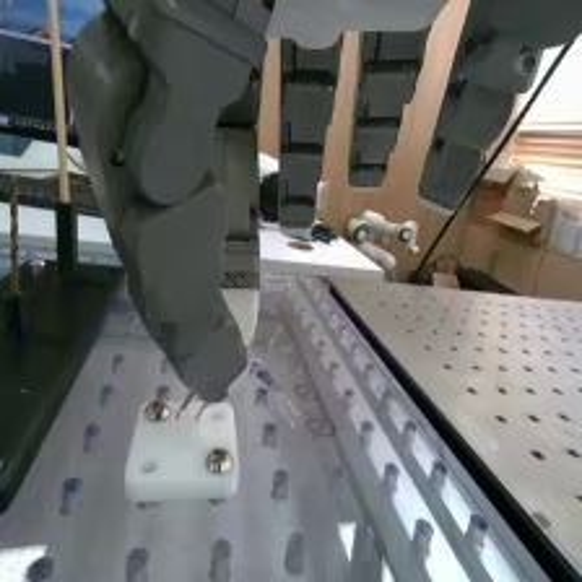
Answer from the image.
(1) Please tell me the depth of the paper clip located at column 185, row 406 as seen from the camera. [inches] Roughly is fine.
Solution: Looks like 6 in.
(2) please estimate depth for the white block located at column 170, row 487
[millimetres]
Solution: 124 mm.
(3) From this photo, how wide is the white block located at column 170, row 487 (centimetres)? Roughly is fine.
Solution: The white block located at column 170, row 487: about 4 cm.
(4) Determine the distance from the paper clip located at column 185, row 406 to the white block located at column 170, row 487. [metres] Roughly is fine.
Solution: Somewhere around 0.03 m.
